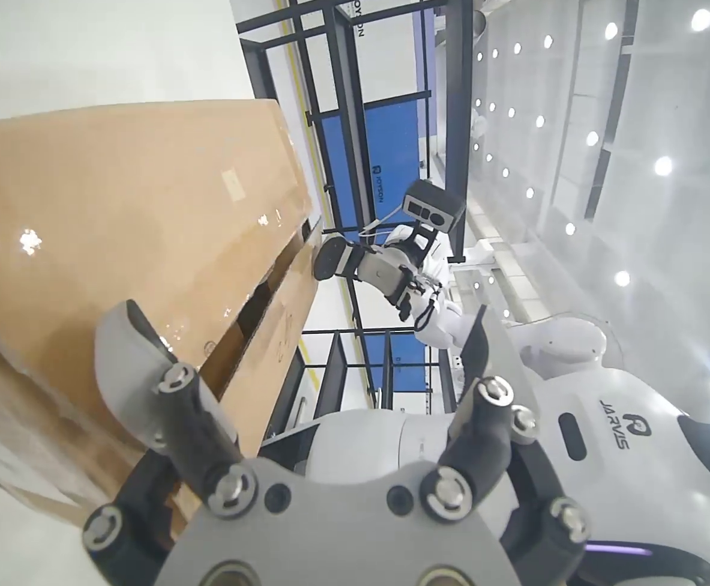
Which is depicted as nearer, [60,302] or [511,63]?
[60,302]

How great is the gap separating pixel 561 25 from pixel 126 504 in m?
6.250

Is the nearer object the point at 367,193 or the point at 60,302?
the point at 60,302

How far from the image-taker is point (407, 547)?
0.048 m

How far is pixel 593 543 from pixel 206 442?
19.27 inches

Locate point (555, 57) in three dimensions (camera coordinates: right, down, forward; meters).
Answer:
(2.971, -3.470, 4.110)

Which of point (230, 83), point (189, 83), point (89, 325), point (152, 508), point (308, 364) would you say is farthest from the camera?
point (308, 364)

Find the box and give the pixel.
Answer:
(122,215)

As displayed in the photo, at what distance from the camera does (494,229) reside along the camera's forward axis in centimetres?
550.0

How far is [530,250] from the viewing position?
4.858 metres

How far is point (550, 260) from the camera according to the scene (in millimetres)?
4626

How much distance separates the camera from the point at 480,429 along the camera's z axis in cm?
7.3

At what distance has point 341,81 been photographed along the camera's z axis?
780 mm

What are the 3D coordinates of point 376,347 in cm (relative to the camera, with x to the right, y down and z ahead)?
(25.8, 67.4, 358.4)

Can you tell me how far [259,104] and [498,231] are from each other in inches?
235.50

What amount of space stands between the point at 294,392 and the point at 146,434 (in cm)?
203.0

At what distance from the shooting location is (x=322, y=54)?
2.484m

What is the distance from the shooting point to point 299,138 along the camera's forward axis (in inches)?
102.60
